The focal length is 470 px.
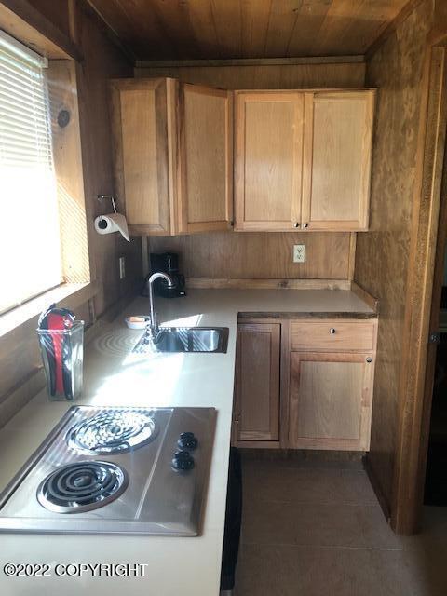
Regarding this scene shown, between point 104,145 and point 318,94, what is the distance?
3.79ft

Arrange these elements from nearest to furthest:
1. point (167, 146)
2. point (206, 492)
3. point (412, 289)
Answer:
point (206, 492) → point (412, 289) → point (167, 146)

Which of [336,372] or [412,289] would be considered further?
[336,372]

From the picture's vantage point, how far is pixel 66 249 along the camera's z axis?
77.0 inches

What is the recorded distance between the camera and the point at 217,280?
3049 mm

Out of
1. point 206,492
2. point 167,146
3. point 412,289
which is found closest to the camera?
point 206,492

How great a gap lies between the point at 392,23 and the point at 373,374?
1689mm

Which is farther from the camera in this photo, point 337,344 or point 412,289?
point 337,344

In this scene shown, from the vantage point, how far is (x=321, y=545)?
207 centimetres

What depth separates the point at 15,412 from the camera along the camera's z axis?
1376 millimetres

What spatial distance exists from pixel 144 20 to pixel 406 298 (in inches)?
67.3

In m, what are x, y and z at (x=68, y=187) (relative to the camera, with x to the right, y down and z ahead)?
(-0.62, -0.44, 1.89)

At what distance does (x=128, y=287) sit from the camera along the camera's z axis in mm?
2711

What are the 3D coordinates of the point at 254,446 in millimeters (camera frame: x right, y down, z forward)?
(175, 835, 2670)

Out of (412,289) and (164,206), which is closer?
(412,289)

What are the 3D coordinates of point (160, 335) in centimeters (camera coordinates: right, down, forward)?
(-30, 18, 225)

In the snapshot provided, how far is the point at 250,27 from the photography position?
7.49 ft

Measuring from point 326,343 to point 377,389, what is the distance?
0.35m

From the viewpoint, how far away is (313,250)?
2.97 m

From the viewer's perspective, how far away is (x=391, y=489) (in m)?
2.17

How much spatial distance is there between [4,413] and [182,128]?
163 cm

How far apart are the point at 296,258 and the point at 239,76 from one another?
113 centimetres

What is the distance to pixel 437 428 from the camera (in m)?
2.71
